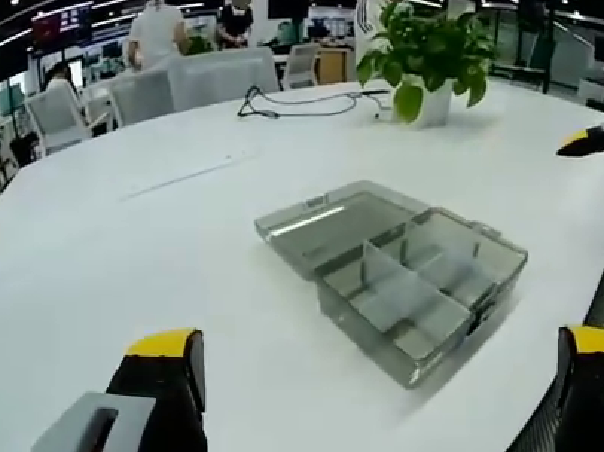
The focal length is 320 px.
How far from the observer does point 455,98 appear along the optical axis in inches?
39.37

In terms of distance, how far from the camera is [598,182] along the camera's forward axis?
402 millimetres

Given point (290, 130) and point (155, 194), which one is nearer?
point (155, 194)

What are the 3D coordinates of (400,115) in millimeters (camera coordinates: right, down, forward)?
(222, -257, 664)

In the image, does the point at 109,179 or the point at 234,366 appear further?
the point at 109,179

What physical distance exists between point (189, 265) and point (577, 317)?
40.6cm

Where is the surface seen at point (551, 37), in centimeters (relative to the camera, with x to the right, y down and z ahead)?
(156.4, -123.6, 127.8)

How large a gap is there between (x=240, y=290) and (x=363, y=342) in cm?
13.0

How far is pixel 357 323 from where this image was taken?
22.2 cm

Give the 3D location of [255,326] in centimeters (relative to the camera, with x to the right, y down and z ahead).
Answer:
(-4.4, 8.7, 26.3)

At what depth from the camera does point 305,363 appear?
22.8 centimetres

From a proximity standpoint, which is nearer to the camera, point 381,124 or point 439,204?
point 439,204

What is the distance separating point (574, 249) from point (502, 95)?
46.78 inches

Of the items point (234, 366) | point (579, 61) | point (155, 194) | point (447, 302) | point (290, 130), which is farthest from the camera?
point (579, 61)

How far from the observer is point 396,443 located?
0.537 ft

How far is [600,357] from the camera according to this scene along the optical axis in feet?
0.186

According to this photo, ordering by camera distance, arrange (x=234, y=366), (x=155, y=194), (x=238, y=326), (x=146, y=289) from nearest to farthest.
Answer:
(x=234, y=366) < (x=238, y=326) < (x=146, y=289) < (x=155, y=194)

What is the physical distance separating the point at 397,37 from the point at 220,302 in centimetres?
69.6

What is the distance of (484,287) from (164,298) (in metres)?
0.318

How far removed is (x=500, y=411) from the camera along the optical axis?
0.161m

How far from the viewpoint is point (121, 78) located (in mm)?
1448

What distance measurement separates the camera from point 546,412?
150mm

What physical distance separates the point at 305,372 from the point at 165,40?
2.414 meters
